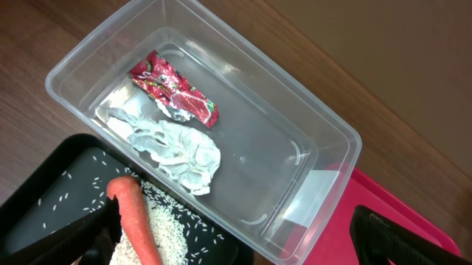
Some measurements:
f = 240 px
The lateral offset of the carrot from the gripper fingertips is 5.3 inches left.
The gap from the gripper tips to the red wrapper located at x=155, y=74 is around 11.8 inches.
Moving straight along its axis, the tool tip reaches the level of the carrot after 6.1 inches.
